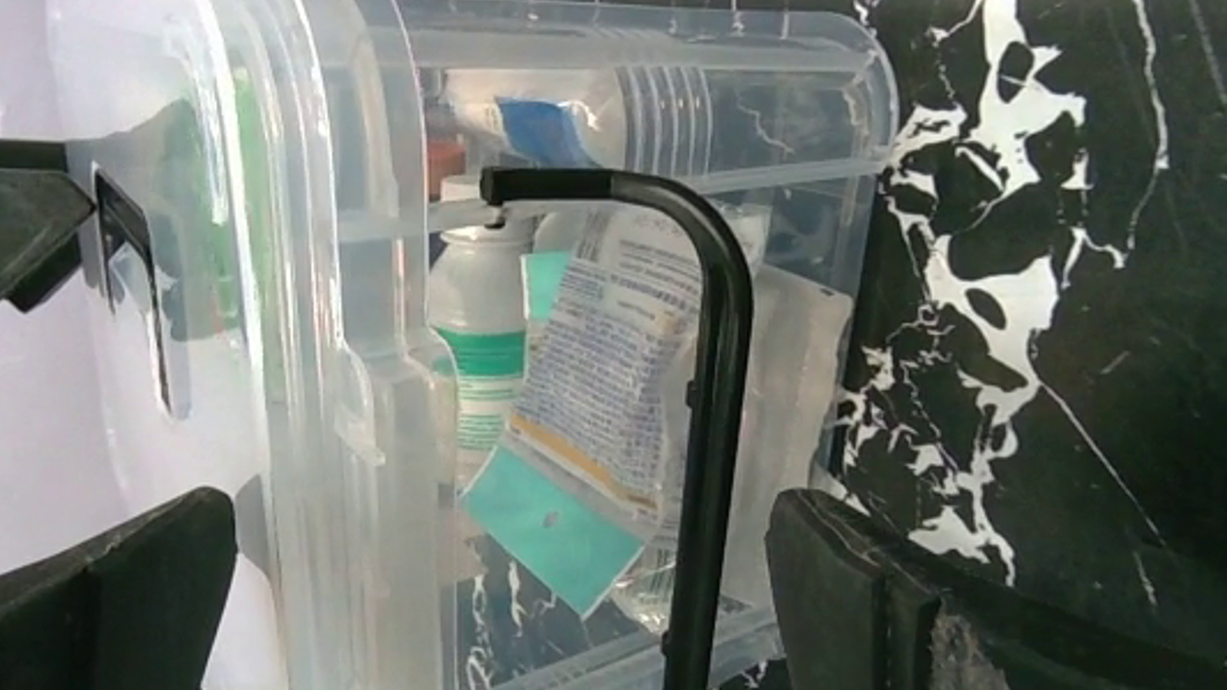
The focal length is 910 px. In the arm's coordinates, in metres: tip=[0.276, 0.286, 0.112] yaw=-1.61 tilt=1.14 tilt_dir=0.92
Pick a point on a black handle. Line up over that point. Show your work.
Black handle: at (725, 317)
Going straight down, the gripper lands at: (501, 503)
Error right in the image ~ 0.021 m
Error up in the image ~ 0.033 m
Image right, in the arm's axes = (cos(yaw), sin(yaw)) = (cos(-1.61), sin(-1.61)) = (-0.039, -0.999)
Image up, in the arm's axes = (-sin(yaw), cos(yaw)) = (0.999, -0.039)
Move = error right * image right + error up * image up = 0.021 * (-0.039, -0.999) + 0.033 * (0.999, -0.039) = (0.032, -0.022) m
Target = tip + move = (0.276, 0.286) + (0.032, -0.022) = (0.308, 0.264) m
Length of the move = sqrt(0.032**2 + (-0.022)**2) = 0.039 m
Lined up already (within 0.02 m)? 0.039 >= 0.02, so no
